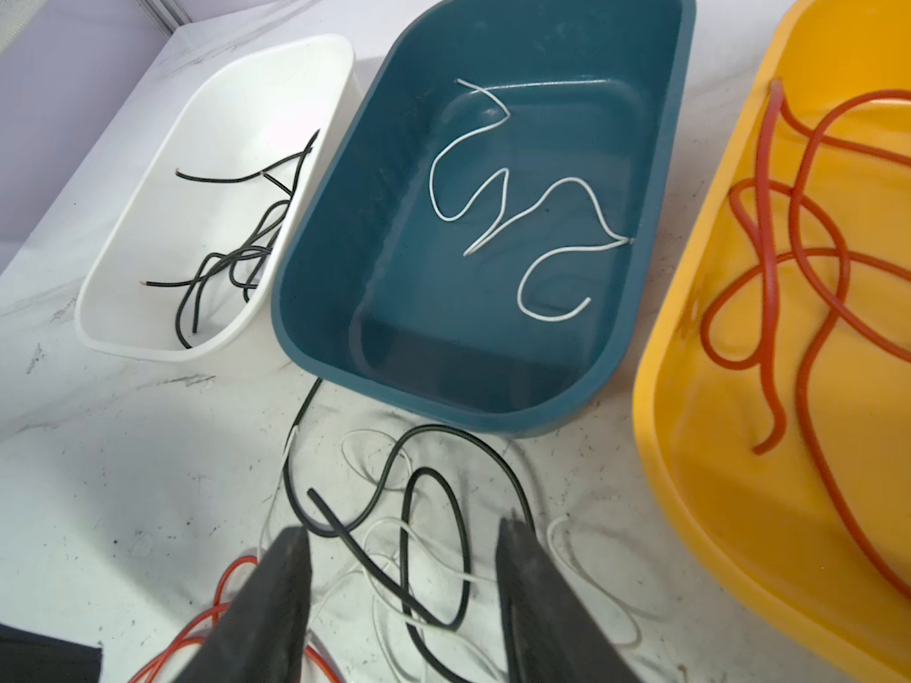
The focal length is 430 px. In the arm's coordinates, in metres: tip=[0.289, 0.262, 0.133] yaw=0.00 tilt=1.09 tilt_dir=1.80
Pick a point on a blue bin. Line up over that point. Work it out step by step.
Blue bin: pixel (399, 318)
Going straight down, the gripper lands at: (503, 567)
Gap right in the picture ≈ -0.043 m
Gap up in the picture ≈ 0.121 m
Picture right, in the arm's axes = (cos(yaw), sin(yaw)) = (cos(0.00), sin(0.00)) = (1.000, 0.000)
Picture up, in the arm's axes = (-sin(yaw), cos(yaw)) = (0.000, 1.000)
Move = gap right · picture right + gap up · picture up = -0.043 · (1.000, 0.000) + 0.121 · (0.000, 1.000) = (-0.043, 0.121) m
New position = tip + move = (0.289, 0.262) + (-0.043, 0.121) = (0.246, 0.383) m
Length of the move = √((-0.043)² + 0.121²) = 0.128 m
Lined up to begin with (within 0.02 m)? 0.128 ≥ 0.02, so no
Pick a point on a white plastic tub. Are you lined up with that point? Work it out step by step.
White plastic tub: pixel (283, 93)
Going straight down, the gripper lands at: (503, 567)
Gap right in the picture ≈ -0.131 m
Gap up in the picture ≈ 0.328 m
Picture right, in the arm's axes = (cos(yaw), sin(yaw)) = (cos(0.00), sin(0.00)) = (1.000, 0.000)
Picture up, in the arm's axes = (-sin(yaw), cos(yaw)) = (0.000, 1.000)
Move = gap right · picture right + gap up · picture up = -0.131 · (1.000, 0.000) + 0.328 · (0.000, 1.000) = (-0.131, 0.328) m
New position = tip + move = (0.289, 0.262) + (-0.131, 0.328) = (0.158, 0.590) m
Length of the move = √((-0.131)² + 0.328²) = 0.353 m
Lined up (within 0.02 m)? 0.353 ≥ 0.02, so no
